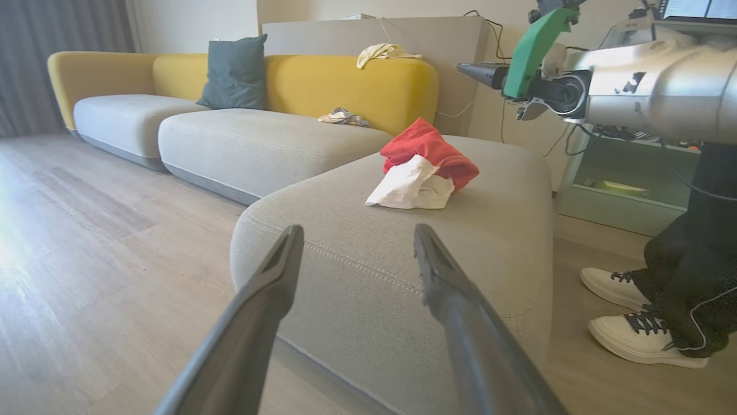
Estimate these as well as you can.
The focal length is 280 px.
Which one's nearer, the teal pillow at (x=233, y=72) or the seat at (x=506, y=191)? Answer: the seat
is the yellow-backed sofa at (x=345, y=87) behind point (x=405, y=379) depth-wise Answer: yes
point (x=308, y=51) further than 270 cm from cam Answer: no
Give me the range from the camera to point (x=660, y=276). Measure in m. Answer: around 0.716 m
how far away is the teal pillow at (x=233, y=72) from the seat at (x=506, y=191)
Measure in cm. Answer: around 164.9 cm
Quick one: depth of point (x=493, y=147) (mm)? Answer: around 1063 mm
